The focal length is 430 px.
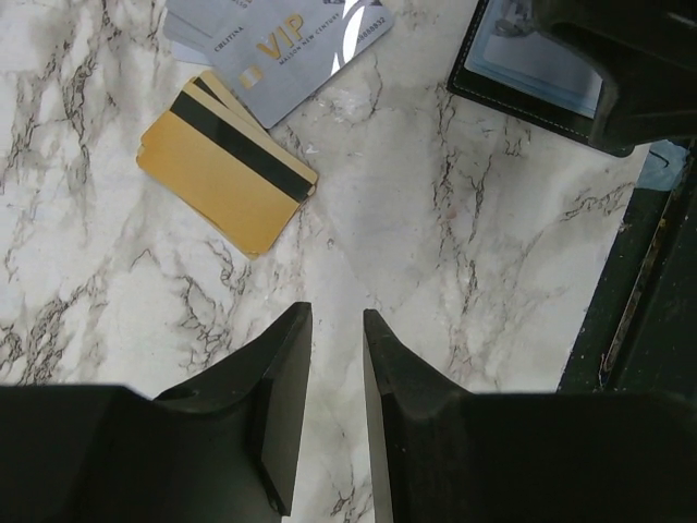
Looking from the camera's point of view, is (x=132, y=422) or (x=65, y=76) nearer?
(x=132, y=422)

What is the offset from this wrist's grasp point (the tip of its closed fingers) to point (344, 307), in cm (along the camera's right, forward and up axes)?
(0.3, 9.5, -0.5)

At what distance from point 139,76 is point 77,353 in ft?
0.54

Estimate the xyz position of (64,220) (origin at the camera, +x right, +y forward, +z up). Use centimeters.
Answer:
(-16.5, 24.3, 2.6)

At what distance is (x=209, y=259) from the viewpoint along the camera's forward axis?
0.24 metres

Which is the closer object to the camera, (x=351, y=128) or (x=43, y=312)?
(x=351, y=128)

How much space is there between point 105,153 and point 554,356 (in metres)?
0.28

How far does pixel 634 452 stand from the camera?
30mm

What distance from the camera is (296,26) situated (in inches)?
8.57

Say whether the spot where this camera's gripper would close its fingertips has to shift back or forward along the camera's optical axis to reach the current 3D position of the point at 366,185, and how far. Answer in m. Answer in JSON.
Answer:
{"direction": "forward", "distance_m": 0.084}

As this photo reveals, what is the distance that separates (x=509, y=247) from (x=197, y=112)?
7.25 inches

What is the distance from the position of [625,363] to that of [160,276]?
274mm

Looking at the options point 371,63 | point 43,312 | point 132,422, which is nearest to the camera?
point 132,422

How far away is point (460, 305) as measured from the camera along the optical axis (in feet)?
0.79

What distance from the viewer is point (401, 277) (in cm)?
24.0

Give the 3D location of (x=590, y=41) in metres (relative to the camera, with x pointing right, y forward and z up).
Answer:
(0.055, 0.097, 0.052)

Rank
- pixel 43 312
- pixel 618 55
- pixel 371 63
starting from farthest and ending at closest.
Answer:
pixel 43 312 → pixel 371 63 → pixel 618 55

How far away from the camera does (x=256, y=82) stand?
22.3cm

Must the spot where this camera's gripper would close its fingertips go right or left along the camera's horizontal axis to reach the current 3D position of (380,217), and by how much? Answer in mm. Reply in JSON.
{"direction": "right", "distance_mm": 22}

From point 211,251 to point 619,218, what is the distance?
0.23m

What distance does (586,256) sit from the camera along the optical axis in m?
0.23

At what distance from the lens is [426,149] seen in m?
0.23

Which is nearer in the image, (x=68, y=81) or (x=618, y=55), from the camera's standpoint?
(x=618, y=55)

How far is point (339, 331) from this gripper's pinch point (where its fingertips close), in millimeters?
99

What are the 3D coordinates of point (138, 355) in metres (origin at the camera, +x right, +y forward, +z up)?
(-0.127, 0.253, -0.053)

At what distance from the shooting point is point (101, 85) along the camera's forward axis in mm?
231

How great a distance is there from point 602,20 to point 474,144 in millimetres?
143
